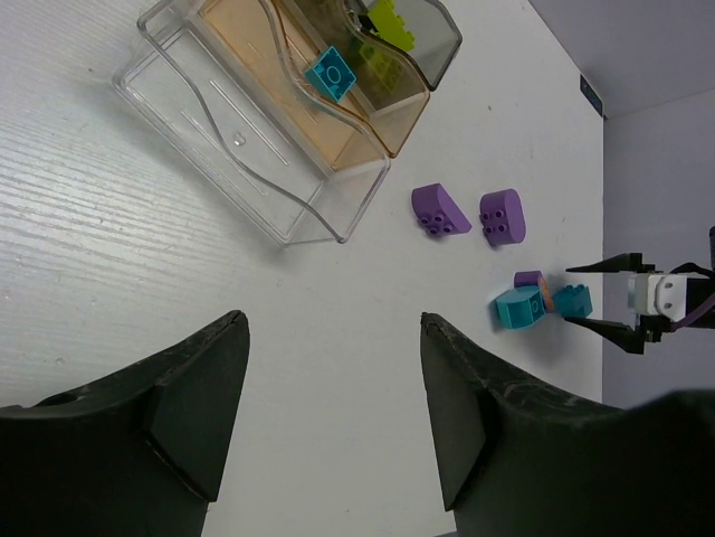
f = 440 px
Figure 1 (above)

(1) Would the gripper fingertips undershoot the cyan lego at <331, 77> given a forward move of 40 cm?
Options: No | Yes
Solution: No
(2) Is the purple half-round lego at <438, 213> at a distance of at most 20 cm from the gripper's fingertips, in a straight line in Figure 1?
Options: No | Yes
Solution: No
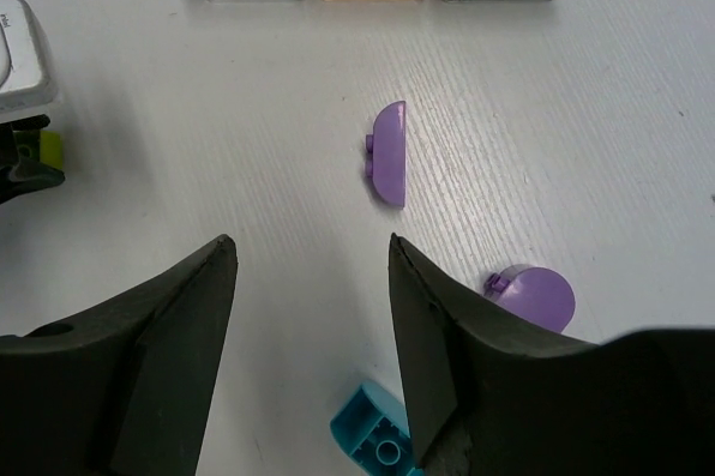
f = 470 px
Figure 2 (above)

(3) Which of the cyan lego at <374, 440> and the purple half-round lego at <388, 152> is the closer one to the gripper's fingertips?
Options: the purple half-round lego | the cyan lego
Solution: the purple half-round lego
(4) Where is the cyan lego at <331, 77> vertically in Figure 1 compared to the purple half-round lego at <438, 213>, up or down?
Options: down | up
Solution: up
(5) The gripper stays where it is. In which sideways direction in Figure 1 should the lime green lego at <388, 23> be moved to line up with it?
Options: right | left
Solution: left
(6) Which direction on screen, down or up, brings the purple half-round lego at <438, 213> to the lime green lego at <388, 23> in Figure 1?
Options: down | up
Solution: up
